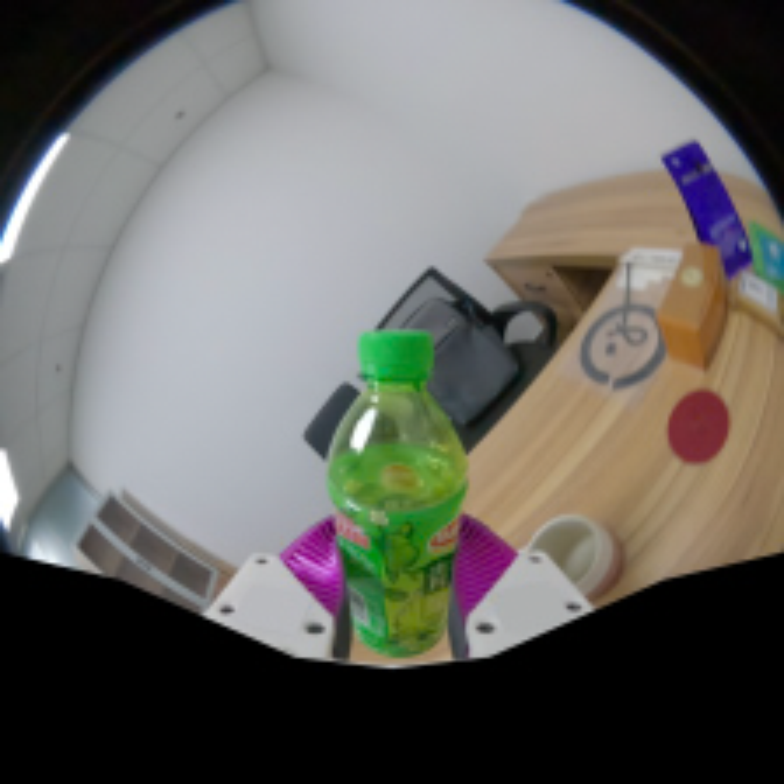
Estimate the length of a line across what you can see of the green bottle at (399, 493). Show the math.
Actual size ≈ 4.2 cm
Endpoints: (330, 493), (463, 493)
Size in pixels = 463 − 330 = 133 px
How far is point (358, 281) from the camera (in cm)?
142.2
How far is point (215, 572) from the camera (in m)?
1.803
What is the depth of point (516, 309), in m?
0.983
